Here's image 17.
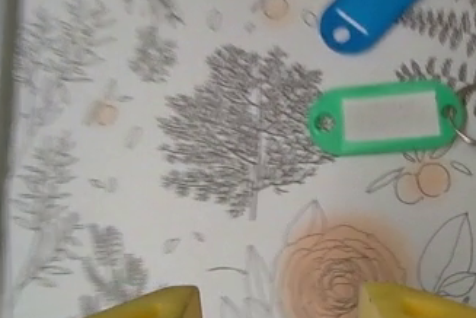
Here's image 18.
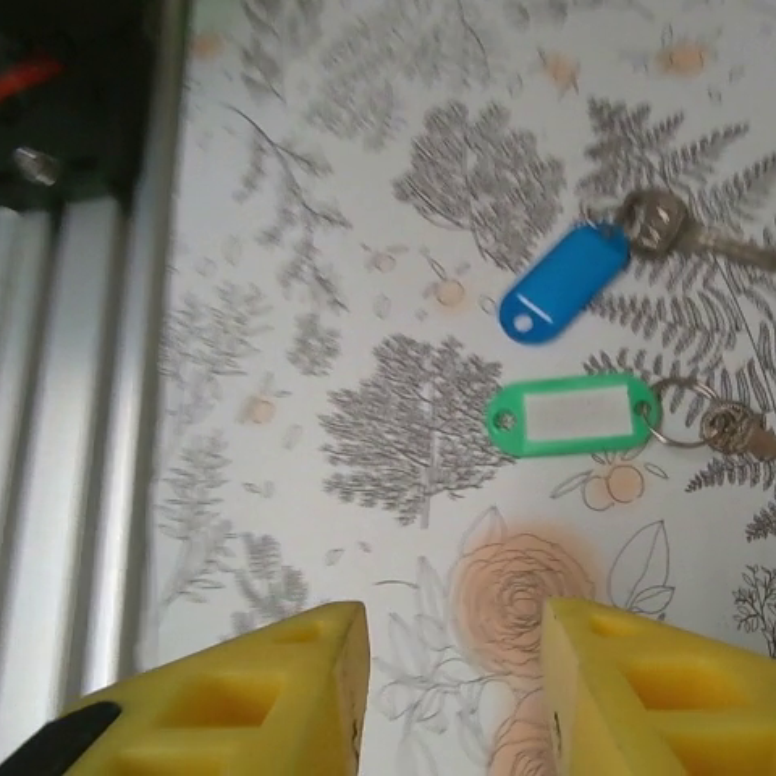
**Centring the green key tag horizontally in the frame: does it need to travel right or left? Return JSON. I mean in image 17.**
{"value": "left"}

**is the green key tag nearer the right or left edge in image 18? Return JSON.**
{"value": "right"}

